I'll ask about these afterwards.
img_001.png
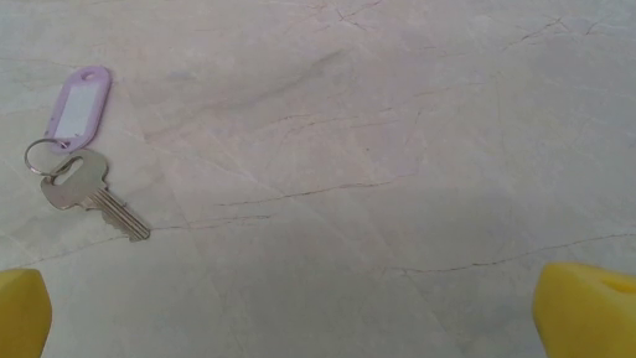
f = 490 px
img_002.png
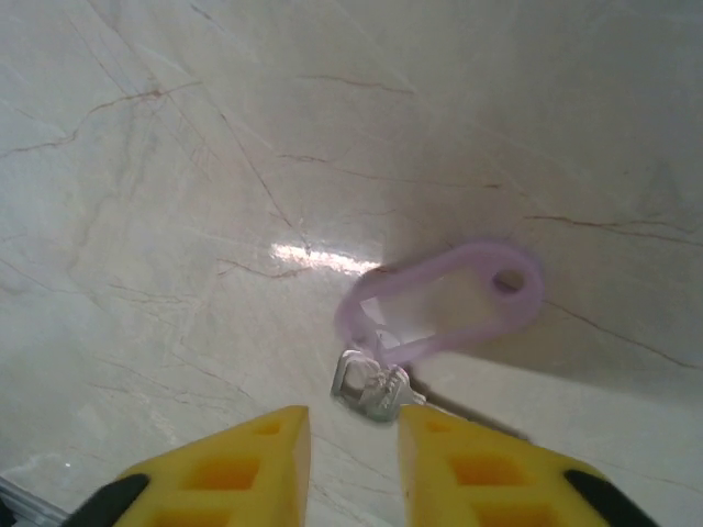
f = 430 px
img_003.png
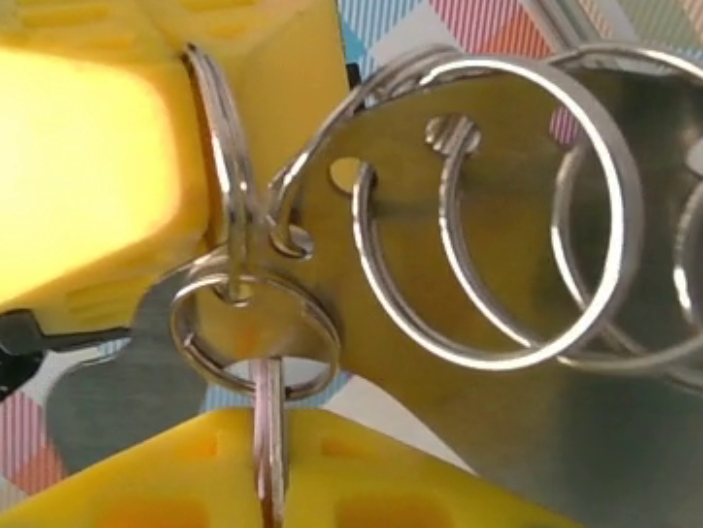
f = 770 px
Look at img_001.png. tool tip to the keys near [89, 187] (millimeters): 123
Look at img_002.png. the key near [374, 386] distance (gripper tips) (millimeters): 27
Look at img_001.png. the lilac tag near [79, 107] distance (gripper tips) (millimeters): 157
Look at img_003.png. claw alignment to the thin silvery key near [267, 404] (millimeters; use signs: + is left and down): [+1, -14]
